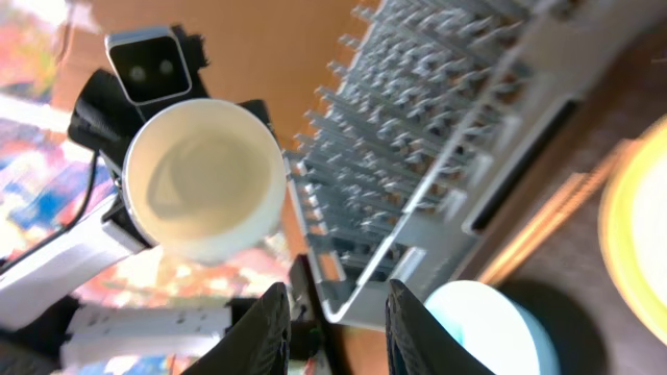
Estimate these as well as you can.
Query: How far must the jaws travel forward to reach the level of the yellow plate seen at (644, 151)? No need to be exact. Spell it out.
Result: One hundred fifty-four millimetres.
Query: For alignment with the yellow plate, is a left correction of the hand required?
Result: No.
